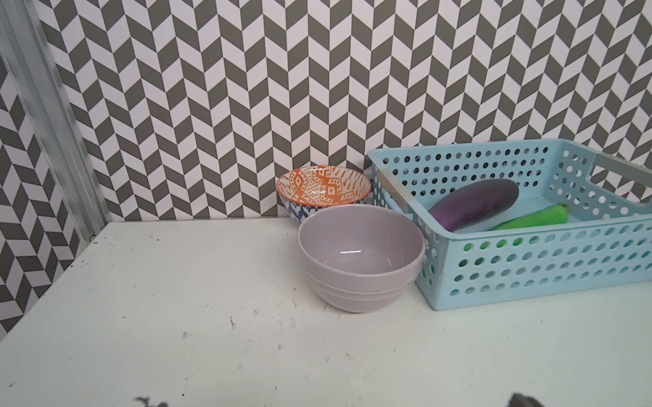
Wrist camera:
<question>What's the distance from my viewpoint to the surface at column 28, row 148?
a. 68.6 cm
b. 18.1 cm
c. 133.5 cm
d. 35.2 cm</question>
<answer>d. 35.2 cm</answer>
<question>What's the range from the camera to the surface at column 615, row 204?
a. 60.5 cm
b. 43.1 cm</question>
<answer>b. 43.1 cm</answer>
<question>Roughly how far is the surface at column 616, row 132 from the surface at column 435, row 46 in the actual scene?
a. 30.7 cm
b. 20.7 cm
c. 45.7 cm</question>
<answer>a. 30.7 cm</answer>
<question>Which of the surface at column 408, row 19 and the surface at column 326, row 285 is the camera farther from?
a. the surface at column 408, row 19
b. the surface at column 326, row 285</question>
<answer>a. the surface at column 408, row 19</answer>
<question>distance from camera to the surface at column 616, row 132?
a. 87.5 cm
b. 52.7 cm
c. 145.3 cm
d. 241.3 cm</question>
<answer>b. 52.7 cm</answer>
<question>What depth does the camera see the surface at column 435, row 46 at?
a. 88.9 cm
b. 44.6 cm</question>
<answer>b. 44.6 cm</answer>
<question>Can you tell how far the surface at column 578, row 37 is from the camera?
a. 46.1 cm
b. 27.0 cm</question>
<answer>a. 46.1 cm</answer>
